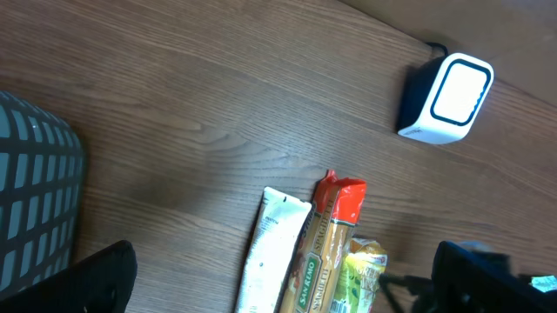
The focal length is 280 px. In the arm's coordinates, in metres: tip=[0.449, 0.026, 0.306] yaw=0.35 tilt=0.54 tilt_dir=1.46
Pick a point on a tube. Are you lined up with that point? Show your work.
Tube: pixel (283, 209)
Where the gripper would land: (223, 185)
Error right in the image ≈ 0.078 m
Error up in the image ≈ -0.032 m
Image right, in the arm's axes = (cos(yaw), sin(yaw)) = (cos(0.35), sin(0.35)) = (0.939, 0.343)
Image up, in the arm's axes = (-sin(yaw), cos(yaw)) = (-0.343, 0.939)
Move = error right · image right + error up · image up = 0.078 · (0.939, 0.343) + (-0.032) · (-0.343, 0.939) = (0.084, -0.003) m
New position = tip + move = (0.449, 0.026) + (0.084, -0.003) = (0.533, 0.023) m
Length of the move = √(0.084² + (-0.003)²) = 0.084 m
Lined up (within 0.02 m)? 0.084 ≥ 0.02, so no
